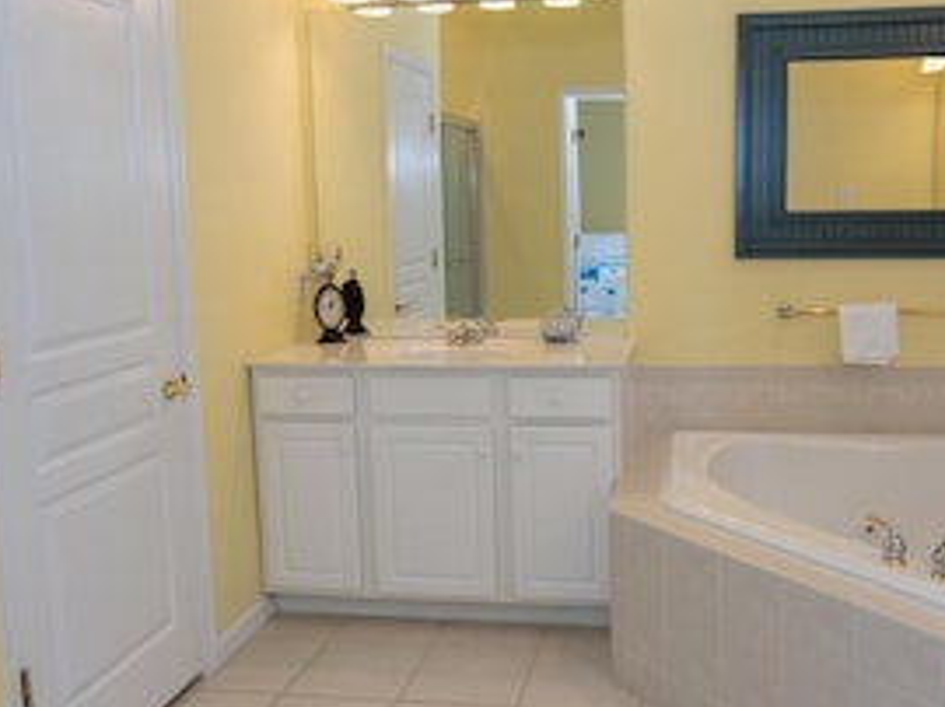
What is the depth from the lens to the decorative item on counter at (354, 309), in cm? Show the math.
Opposite edges: (350, 271), (356, 339)
Physical size across the line of sight ≈ 24.4 cm
Size in the image = √((356 - 350)² + (339 - 271)²) = 68 px
Focal length ≈ 980 px
Distance from the camera = focal length · physical size / size in the image = 980 · 24.4 / 68 = 351.6 cm
